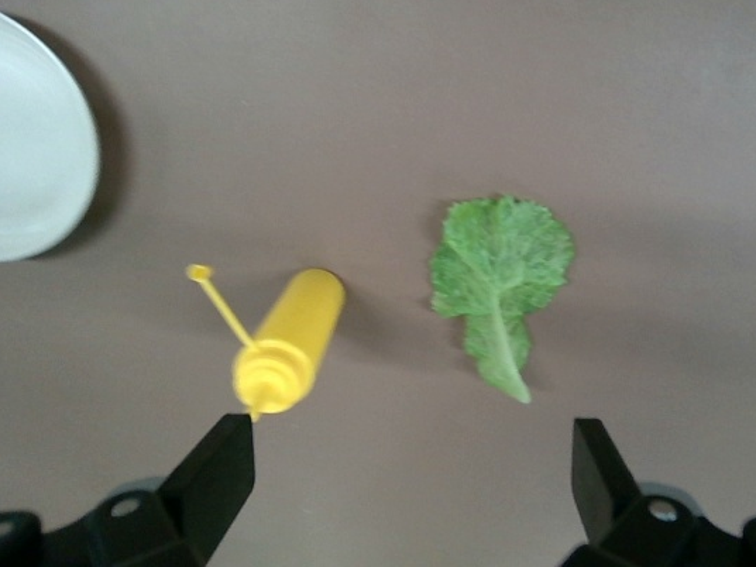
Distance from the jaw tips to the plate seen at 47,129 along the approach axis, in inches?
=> roughly 11.2 in
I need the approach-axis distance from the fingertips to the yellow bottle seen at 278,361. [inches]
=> roughly 6.4 in
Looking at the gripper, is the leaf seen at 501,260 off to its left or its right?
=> right
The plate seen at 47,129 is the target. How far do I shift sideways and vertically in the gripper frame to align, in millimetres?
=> left: 310 mm, up: 109 mm
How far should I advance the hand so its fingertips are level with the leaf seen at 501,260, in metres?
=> roughly 0.281 m
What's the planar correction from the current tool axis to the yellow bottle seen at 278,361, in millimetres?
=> left: 93 mm, down: 38 mm
